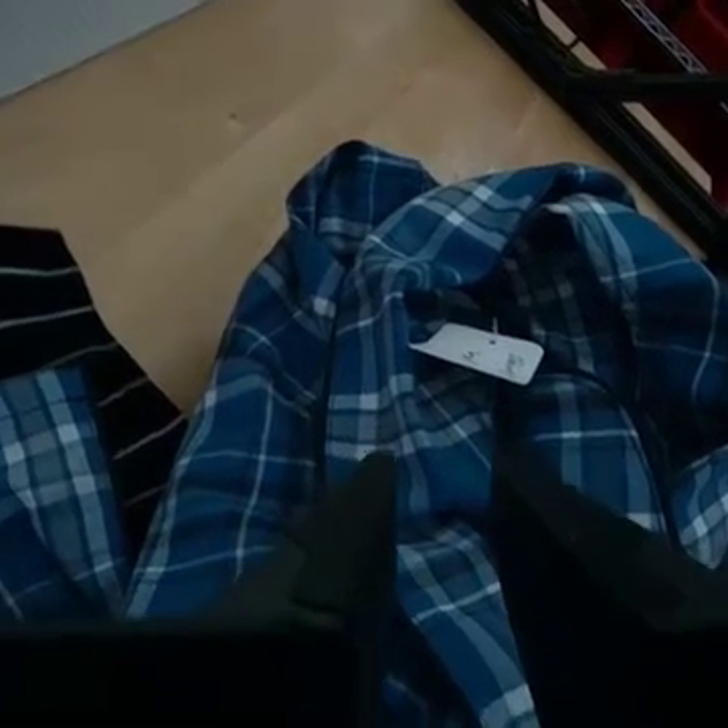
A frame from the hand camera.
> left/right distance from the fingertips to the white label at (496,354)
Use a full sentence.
Laterally, the white label at (496,354) lies away from the gripper tips by 25 millimetres right.
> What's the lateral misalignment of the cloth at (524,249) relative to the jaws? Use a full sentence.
The side-to-side move that centers the gripper on the cloth at (524,249) is 43 millimetres right.
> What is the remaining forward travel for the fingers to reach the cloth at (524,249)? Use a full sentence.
Measured along the approach axis, the fingertips are short of the cloth at (524,249) by 160 millimetres.
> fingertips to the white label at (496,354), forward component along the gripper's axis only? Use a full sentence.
In the pointing direction, the distance still to close between the jaws and the white label at (496,354) is 104 millimetres.
